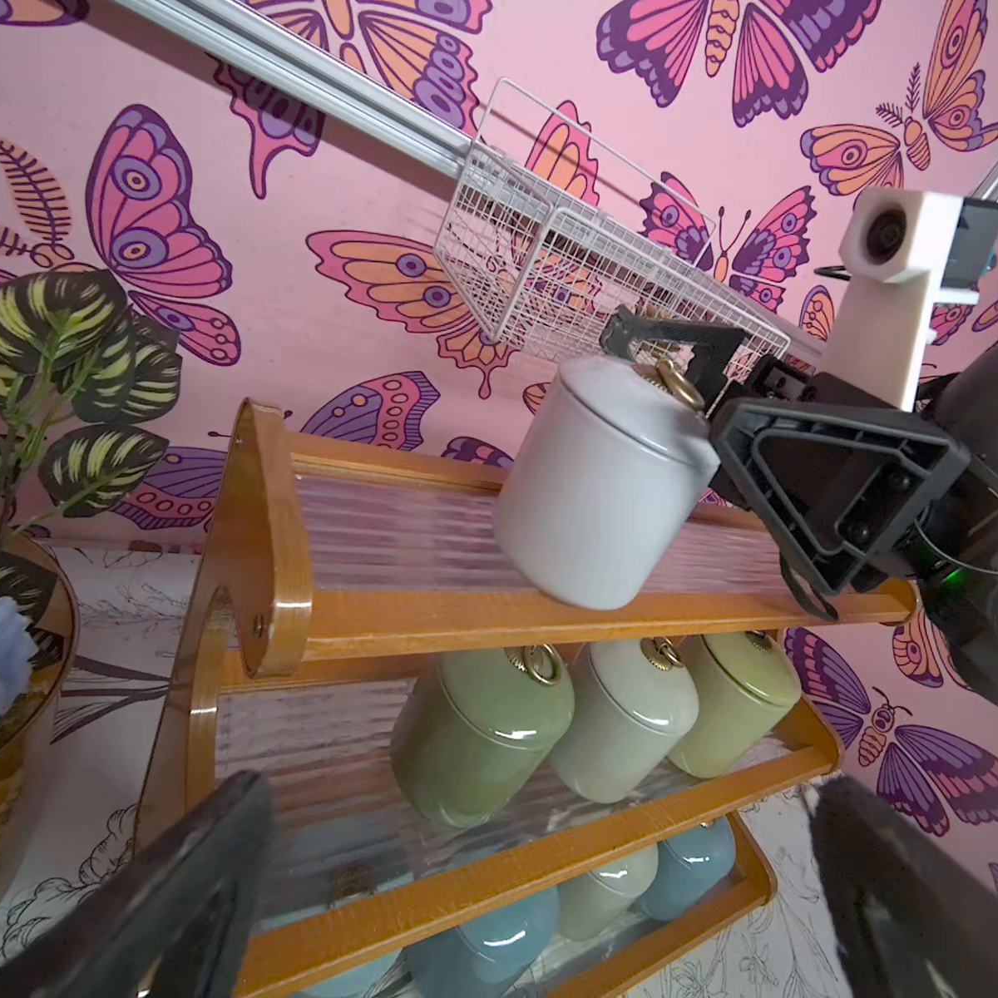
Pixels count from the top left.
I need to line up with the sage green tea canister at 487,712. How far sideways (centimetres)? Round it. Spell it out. left three centimetres
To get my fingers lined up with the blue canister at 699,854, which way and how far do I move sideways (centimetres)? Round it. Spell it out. right eleven centimetres
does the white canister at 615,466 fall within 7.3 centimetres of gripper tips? no
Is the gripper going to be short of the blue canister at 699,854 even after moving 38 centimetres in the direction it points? no
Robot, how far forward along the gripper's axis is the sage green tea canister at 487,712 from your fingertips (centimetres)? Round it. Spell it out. twelve centimetres
